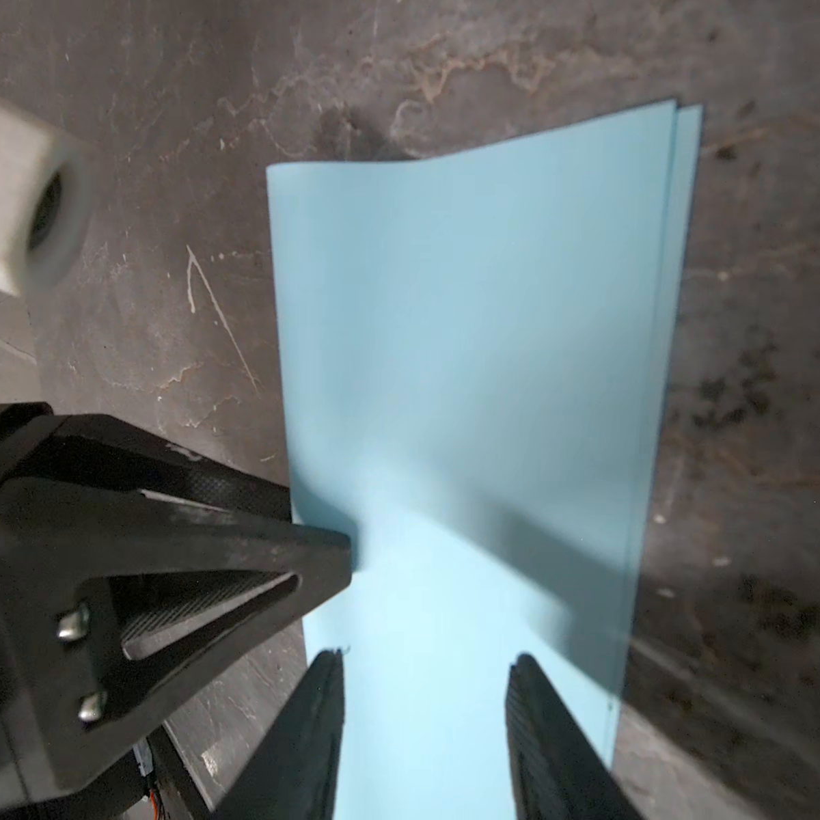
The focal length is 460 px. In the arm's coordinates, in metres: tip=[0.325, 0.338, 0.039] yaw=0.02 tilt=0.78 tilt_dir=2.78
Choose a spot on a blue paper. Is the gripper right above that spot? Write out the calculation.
Blue paper: pixel (477, 277)
Spot straight below the gripper: (488, 616)
Offset right in the image: about -0.004 m
Offset up in the image: about 0.074 m
Image right, in the arm's axes = (cos(yaw), sin(yaw)) = (cos(0.02), sin(0.02)) = (1.000, 0.020)
Image up, in the arm's axes = (-sin(yaw), cos(yaw)) = (-0.020, 1.000)
Move = offset right * image right + offset up * image up = -0.004 * (1.000, 0.020) + 0.074 * (-0.020, 1.000) = (-0.005, 0.074) m
New position = tip + move = (0.325, 0.338) + (-0.005, 0.074) = (0.320, 0.412) m
Length of the move = sqrt((-0.005)^2 + 0.074^2) = 0.074 m
Lined up (within 0.02 m)? 0.074 >= 0.02, so no
